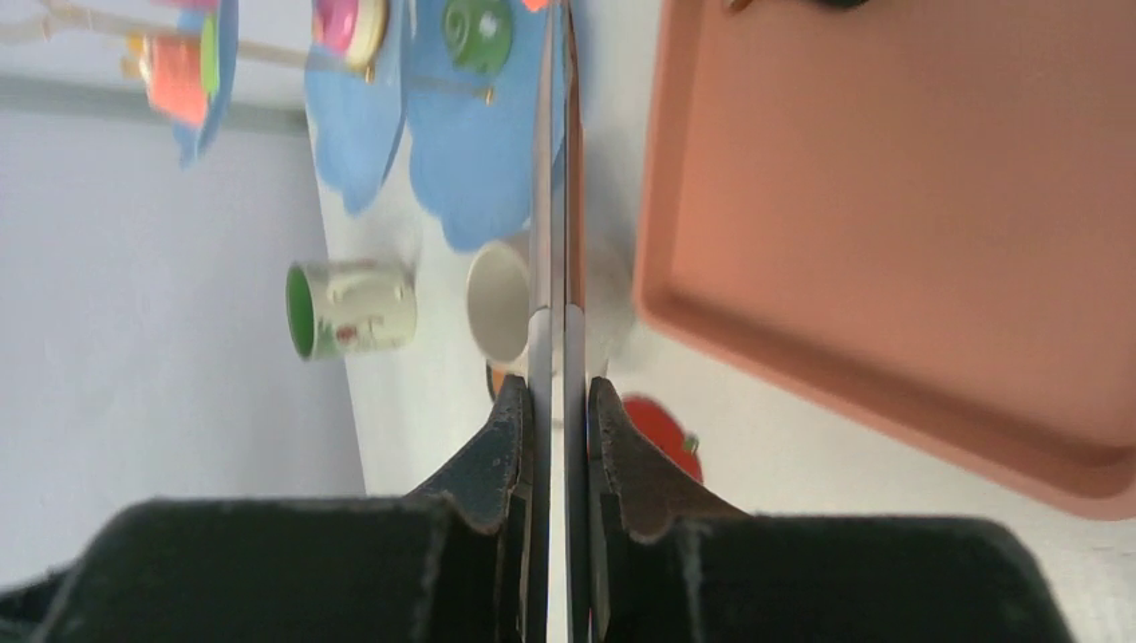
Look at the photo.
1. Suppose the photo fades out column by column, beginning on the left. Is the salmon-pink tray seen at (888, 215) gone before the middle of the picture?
no
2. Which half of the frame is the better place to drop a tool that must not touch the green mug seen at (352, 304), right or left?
right
